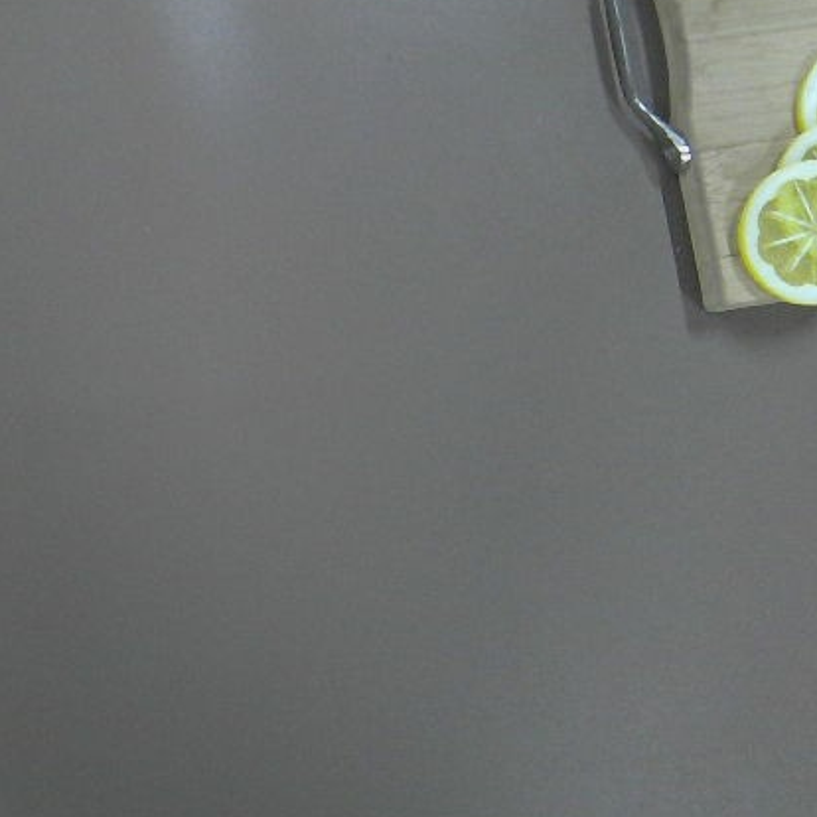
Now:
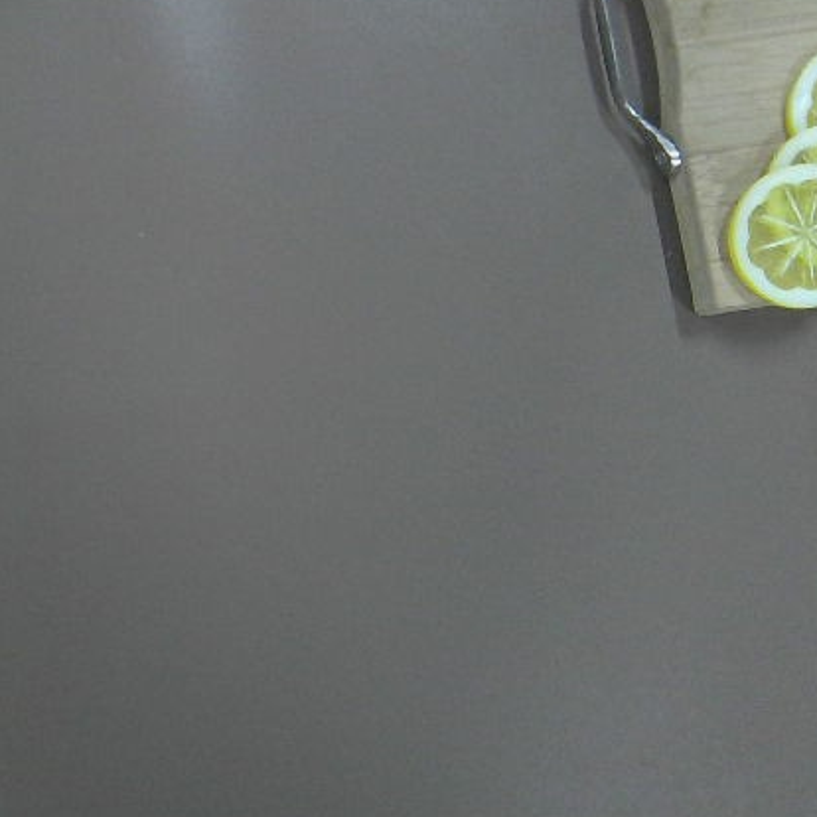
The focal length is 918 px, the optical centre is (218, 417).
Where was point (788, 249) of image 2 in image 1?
[798, 245]
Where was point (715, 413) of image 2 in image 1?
[724, 410]
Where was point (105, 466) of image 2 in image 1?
[112, 463]
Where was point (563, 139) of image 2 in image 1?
[572, 134]
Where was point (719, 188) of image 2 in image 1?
[729, 183]
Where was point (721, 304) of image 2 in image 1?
[730, 301]
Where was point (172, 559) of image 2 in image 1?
[179, 556]
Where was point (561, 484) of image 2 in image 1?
[569, 481]
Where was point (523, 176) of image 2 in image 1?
[532, 172]
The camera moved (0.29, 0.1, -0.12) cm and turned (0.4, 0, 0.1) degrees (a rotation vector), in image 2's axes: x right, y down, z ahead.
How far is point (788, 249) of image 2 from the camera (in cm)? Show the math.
Match in image 1: (798, 245)
Lens distortion: small
Without the rotation = (798, 245) rotated by (-0.4, 0, -0.1) degrees = (797, 251)
Parallax in x = 797 - 788 = 9 px, too small to triangulate
Estimated depth ≈ 36.5 cm
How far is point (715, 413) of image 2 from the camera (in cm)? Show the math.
Match in image 1: (724, 410)
Lens distortion: small
Without the rotation = (724, 410) rotated by (-0.4, 0, -0.1) degrees = (724, 416)
Parallax in x = 724 - 715 = 9 px, too small to triangulate
Estimated depth ≈ 38.5 cm
